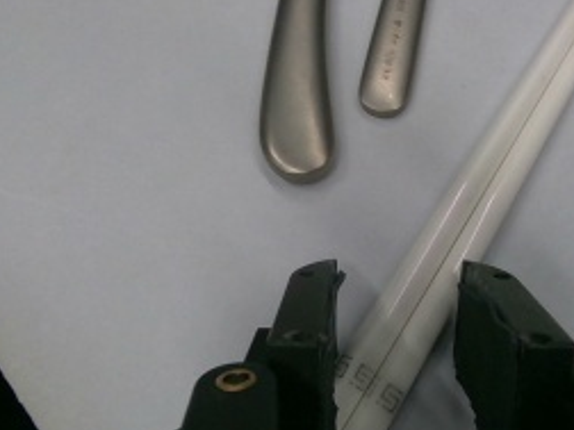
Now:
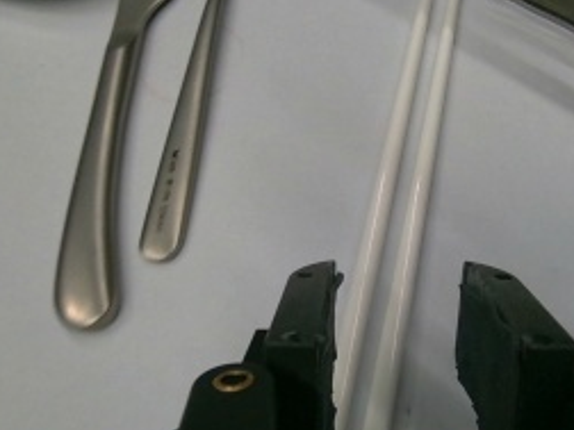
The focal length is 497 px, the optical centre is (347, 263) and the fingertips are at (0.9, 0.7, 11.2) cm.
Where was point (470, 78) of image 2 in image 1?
out of view
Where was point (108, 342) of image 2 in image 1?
[321, 198]
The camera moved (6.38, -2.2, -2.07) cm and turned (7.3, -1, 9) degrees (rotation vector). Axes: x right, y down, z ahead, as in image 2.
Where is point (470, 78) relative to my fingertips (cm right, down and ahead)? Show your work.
Same point in image 1: out of view, so can't triangulate
Estimated depth: about 16.9 cm
Right of the camera = (x - centre x) * depth / focal length = (470 - 347) * 16.9 / 497 = 4.2 cm
Down from the camera = (y - centre y) * depth / focal length = (78 - 263) * 16.9 / 497 = -6.3 cm
Offset = (right, down, depth) - fingertips = (4.2, -6.3, 16.9) - (0.9, 0.7, 11.2) = (3.3, -7.0, 5.7) cm
Between the fingers? no
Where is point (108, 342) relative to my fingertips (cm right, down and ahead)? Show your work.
Same point in image 1: (321, 198)
Lens distortion: small
Corrected for the turn = (321, 198) rotated by (-7.3, 1, -9) degrees = (325, 266)
Parallax in x = 325 - 108 = 217 px
Pixels from centre = 325 - 347 = -22 px
Depth = (focal length * move right - pixels from centre * move ahead) / parallax = (497 * 6.38 - (-22) * (-2.07)) / 217 = (3170.86 - 45.54) / 217 = 3125.32 / 217 = 14.4 cm
Right of the camera = (x - centre x) * depth / focal length = (108 - 347) * 14.4 / 497 = -6.9 cm
Down from the camera = (y - centre y) * depth / focal length = (342 - 263) * 14.4 / 497 = 2.3 cm
Offset = (right, down, depth) - fingertips = (-6.9, 2.3, 14.4) - (0.9, 0.7, 11.2) = (-7.8, 1.6, 3.2) cm
Between the fingers? no
